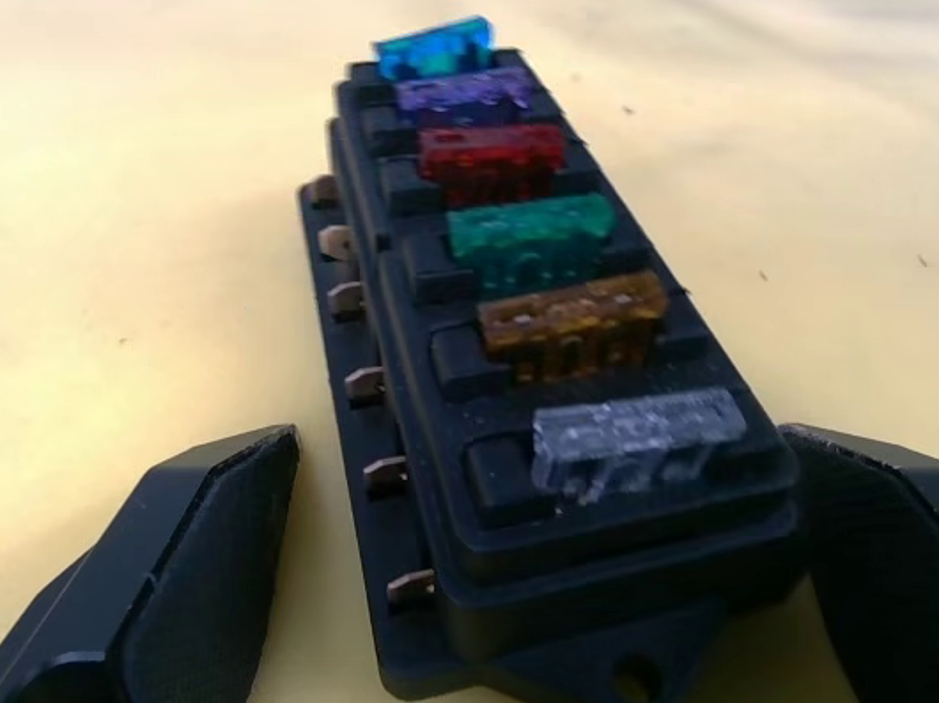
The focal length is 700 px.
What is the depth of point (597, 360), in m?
0.082
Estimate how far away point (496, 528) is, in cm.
6.9
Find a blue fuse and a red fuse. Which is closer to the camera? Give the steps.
Blue fuse: pixel (456, 48), depth ≈ 12.1 cm
Red fuse: pixel (486, 165), depth ≈ 9.8 cm
Compare the depths: 9.8 < 12.1
Answer: red fuse
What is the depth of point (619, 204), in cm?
10.0
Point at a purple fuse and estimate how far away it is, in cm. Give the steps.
Location: (486, 98)
Endpoints: (402, 110), (530, 92)
Span in the image = sqrt((530 - 402)^2 + (110 - 92)^2) = 129 px
True span ≈ 2.0 cm
Depth = focal length * true span / span in the image = 700 * 2.0 / 129 = 10.9 cm
